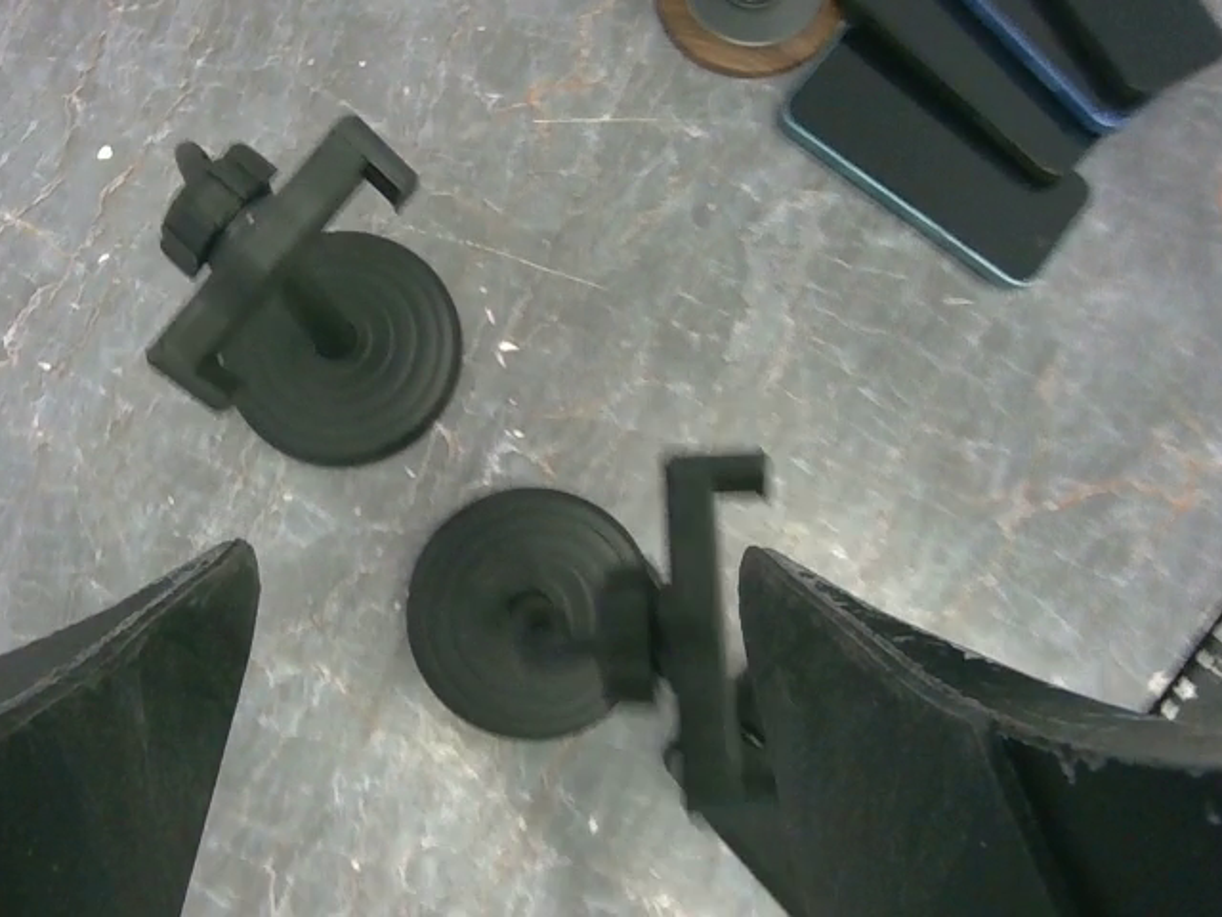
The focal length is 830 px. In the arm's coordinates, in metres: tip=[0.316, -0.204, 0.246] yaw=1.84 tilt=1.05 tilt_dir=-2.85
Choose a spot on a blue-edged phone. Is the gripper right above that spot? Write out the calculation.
Blue-edged phone: at (1083, 90)
Where the gripper would land: (527, 583)
Offset right in the picture ≈ 0.266 m
Offset up in the picture ≈ 0.228 m
Picture right, in the arm's axes = (cos(yaw), sin(yaw)) = (cos(1.84), sin(1.84)) = (-0.266, 0.964)
Picture up, in the arm's axes = (-sin(yaw), cos(yaw)) = (-0.964, -0.266)
Move = offset right × picture right + offset up × picture up = 0.266 × (-0.266, 0.964) + 0.228 × (-0.964, -0.266) = (-0.291, 0.196) m
Target = tip + move = (0.316, -0.204) + (-0.291, 0.196) = (0.025, -0.008) m
Distance to move = √((-0.291)² + 0.196²) = 0.351 m
Lined up (within 0.02 m)? 0.351 ≥ 0.02, so no
